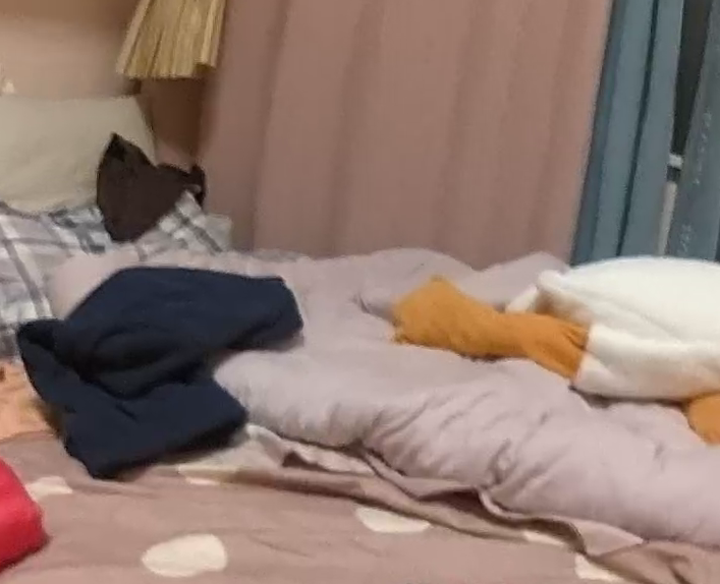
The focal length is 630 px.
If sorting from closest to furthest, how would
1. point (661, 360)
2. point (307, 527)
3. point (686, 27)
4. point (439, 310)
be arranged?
point (307, 527) → point (661, 360) → point (439, 310) → point (686, 27)

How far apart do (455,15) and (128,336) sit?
1.081 meters

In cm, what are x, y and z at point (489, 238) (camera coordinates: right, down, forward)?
(28.5, -12.5, 140.6)

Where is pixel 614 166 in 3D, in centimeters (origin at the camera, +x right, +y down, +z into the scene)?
(51.1, -28.7, 123.6)

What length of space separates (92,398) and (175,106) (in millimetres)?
1313

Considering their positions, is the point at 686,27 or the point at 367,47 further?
the point at 367,47

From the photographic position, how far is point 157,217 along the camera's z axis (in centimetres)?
131.7

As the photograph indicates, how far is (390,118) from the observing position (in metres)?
1.479

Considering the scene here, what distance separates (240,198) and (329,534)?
1291 millimetres

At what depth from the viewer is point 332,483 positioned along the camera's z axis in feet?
1.840

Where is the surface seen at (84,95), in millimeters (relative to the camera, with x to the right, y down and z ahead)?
(-773, -588, 1587)

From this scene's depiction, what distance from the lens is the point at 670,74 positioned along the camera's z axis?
3.840ft

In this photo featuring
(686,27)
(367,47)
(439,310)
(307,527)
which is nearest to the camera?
(307,527)

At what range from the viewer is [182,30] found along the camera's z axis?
1.520 m

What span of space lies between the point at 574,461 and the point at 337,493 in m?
0.218

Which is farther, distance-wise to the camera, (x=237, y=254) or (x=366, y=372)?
(x=237, y=254)

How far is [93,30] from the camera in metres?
1.571

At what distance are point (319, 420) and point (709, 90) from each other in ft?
3.537

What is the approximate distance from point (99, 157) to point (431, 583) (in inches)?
49.74

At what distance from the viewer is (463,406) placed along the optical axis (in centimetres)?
59.5

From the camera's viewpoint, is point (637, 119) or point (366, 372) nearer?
point (366, 372)

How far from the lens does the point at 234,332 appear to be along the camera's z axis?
766 mm

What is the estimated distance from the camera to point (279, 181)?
161.5 centimetres
